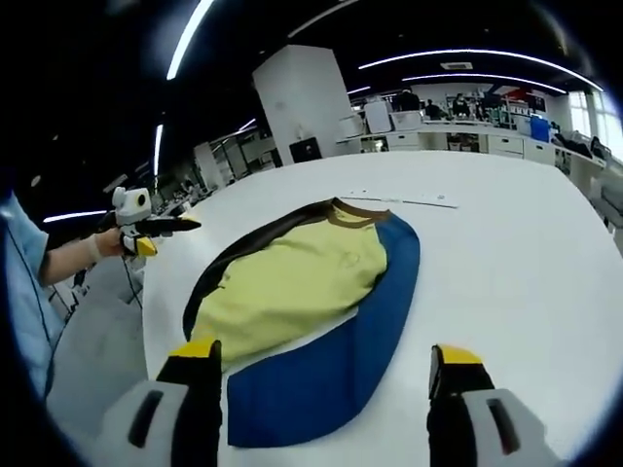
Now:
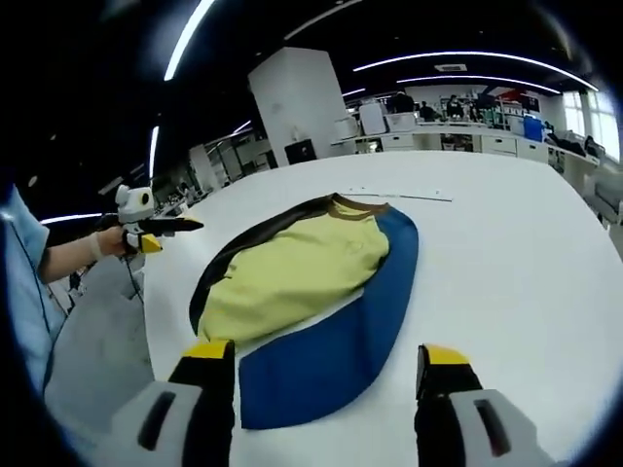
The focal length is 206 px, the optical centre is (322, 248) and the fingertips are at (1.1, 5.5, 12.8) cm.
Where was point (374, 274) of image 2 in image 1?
[369, 292]
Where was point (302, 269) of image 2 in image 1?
[296, 282]
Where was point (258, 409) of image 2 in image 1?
[247, 427]
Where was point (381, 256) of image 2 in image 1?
[377, 273]
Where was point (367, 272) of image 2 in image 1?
[362, 291]
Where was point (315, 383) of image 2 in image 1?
[304, 407]
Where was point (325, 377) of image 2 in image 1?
[314, 401]
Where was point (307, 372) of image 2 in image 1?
[295, 394]
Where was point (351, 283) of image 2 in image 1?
[346, 302]
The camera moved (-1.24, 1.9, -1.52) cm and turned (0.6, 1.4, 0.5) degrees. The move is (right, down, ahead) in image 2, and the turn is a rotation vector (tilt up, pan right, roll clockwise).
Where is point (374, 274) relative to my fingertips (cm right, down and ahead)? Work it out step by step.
Same point in image 1: (369, 292)
Lens distortion: small
Without the rotation = (369, 292) rotated by (-0.6, -1.4, -0.5) degrees = (364, 294)
Shift in y = 294 - 274 = 20 px
Pixels from centre = 294 - 248 = 46 px
Depth = (focal length × move down - pixels from centre × move ahead) / shift = (206 × 1.9 - 46 × (-1.52)) / 20 = (391.4 - (-69.92)) / 20 = 461.32 / 20 = 23.1 cm
Right of the camera ≈ 6.0 cm
Down from the camera ≈ 3.0 cm
Offset = (right, down, depth) - fingertips = (6.0, 3.0, 23.1) - (1.1, 5.5, 12.8) = (4.9, -2.5, 10.3) cm
Is that point where the fingertips would close? no
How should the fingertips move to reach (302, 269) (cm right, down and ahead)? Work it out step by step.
Same point in image 1: (296, 282)
Lens distortion: small
Without the rotation = (296, 282) rotated by (-0.6, -1.4, -0.5) degrees = (291, 285)
Shift in y = 285 - 269 = 16 px
Pixels from centre = 285 - 248 = 37 px
Depth = (focal length × move down - pixels from centre × move ahead) / shift = (206 × 1.9 - 37 × (-1.52)) / 16 = (391.4 - (-56.24)) / 16 = 447.64 / 16 = 28.0 cm
Right of the camera = (x - centre x) × depth / focal length = (302 - 322) × 28.0 / 206 = -2.7 cm
Down from the camera = (y - centre y) × depth / focal length = (269 - 248) × 28.0 / 206 = 2.9 cm
Offset = (right, down, depth) - fingertips = (-2.7, 2.9, 28.0) - (1.1, 5.5, 12.8) = (-3.8, -2.6, 15.2) cm
Is that point where the fingertips would close? no
